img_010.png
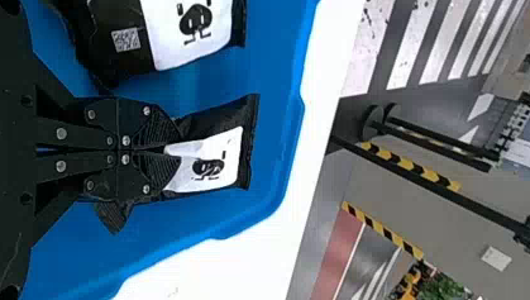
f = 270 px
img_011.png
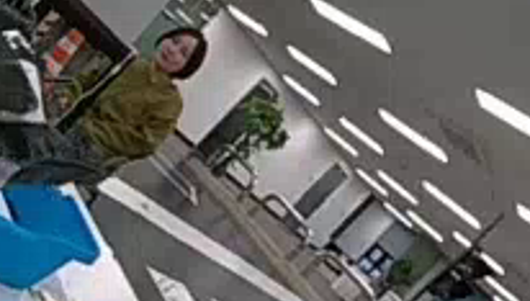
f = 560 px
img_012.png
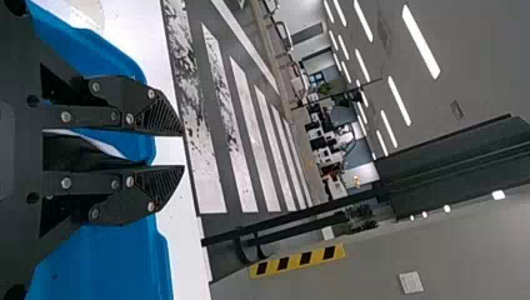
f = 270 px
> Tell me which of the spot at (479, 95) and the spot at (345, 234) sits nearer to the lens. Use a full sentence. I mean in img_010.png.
Between the spot at (479, 95) and the spot at (345, 234), the one that comes first in depth is the spot at (345, 234).
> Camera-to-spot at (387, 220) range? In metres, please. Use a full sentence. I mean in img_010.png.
The camera sees the spot at (387, 220) at a depth of 2.38 meters.
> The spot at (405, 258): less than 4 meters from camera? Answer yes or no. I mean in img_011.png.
no
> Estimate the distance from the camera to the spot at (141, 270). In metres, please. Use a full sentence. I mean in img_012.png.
Relative to the camera, the spot at (141, 270) sits at a depth of 0.25 meters.
